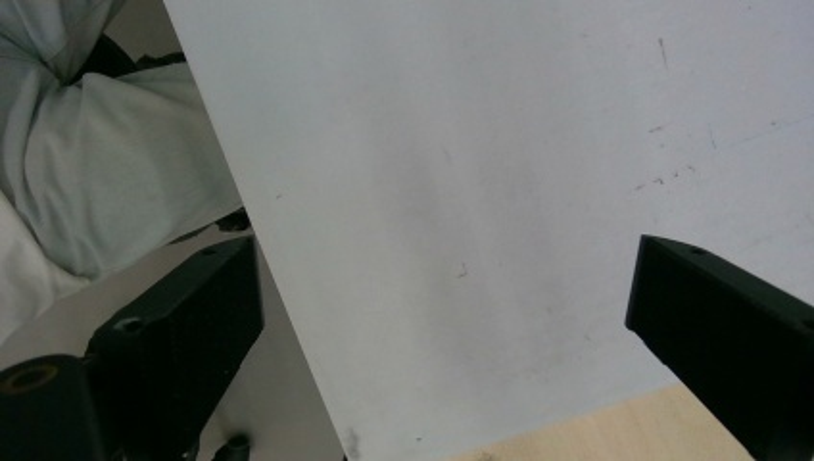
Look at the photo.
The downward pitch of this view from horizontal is 84°.
